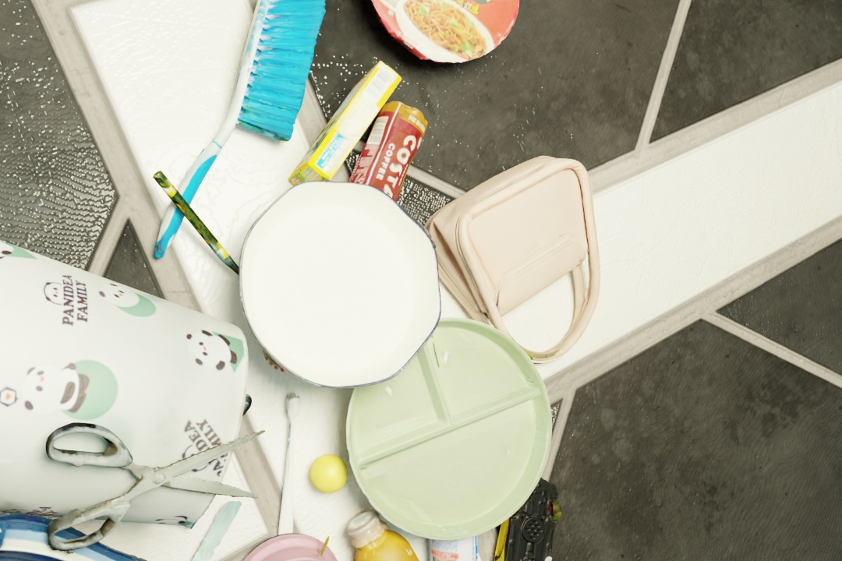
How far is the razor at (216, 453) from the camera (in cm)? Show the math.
Opposite edges: (246, 395), (245, 497)
True size parallel to the image plane ≈ 10.4 cm
Size in the image = √((246 - 245)² + (497 - 395)²) = 102 px
Focal length ≈ 720 px
Depth = focal length · true size / size in the image = 720 · 10.4 / 102 = 73.4 cm
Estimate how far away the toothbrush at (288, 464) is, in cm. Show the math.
Opposite edges: (291, 392), (285, 534)
True size parallel to the image plane ≈ 15.0 cm
Size in the image = √((291 - 285)² + (534 - 392)²) = 142 px
Depth = focal length · true size / size in the image = 720 · 15.0 / 142 = 76.1 cm
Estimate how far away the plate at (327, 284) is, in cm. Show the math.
Opposite edges: (339, 182), (339, 387)
True size parallel to the image plane ≈ 20.1 cm
Size in the image = 387 - 182 = 205 px
Depth = focal length · true size / size in the image = 720 · 20.1 / 205 = 70.6 cm
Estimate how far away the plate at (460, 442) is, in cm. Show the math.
Opposite edges: (447, 319), (447, 539)
True size parallel to the image plane ≈ 23.1 cm
Size in the image = 539 - 319 = 220 px
Depth = focal length · true size / size in the image = 720 · 23.1 / 220 = 75.6 cm
